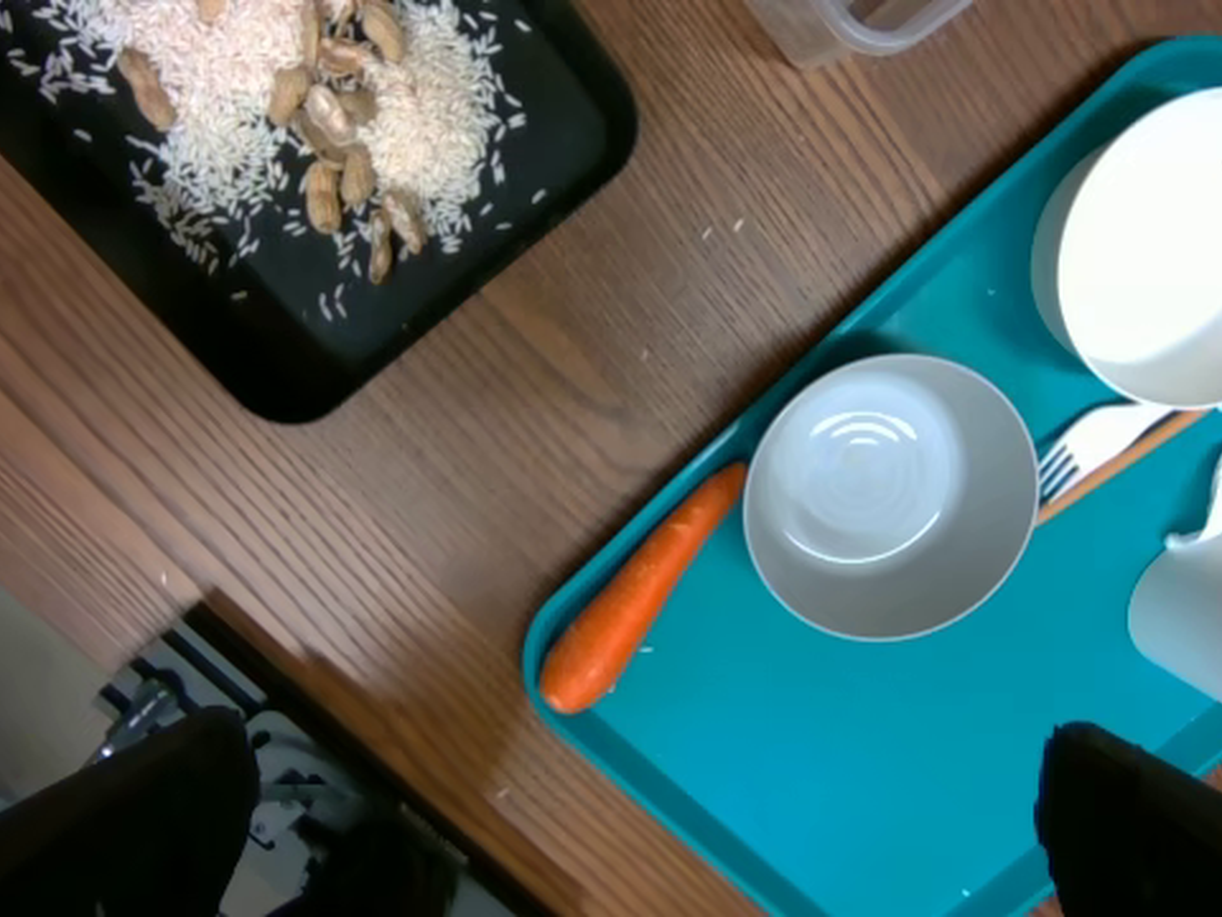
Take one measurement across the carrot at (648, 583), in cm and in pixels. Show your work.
Real size ≈ 13.6 cm
Edges: (550, 706), (743, 465)
Size in the image = √((743 − 550)² + (706 − 465)²) = 309 px
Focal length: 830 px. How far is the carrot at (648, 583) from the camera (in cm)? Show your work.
Distance from the camera = focal length × real size / size in the image = 830 × 13.6 / 309 = 36.5 cm
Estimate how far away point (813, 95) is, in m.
0.334
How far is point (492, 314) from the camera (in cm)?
34.8
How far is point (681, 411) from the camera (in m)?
0.364
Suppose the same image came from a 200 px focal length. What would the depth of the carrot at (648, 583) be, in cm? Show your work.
Distance from the camera = focal length × real size / size in the image = 200 × 13.6 / 309 = 8.8 cm
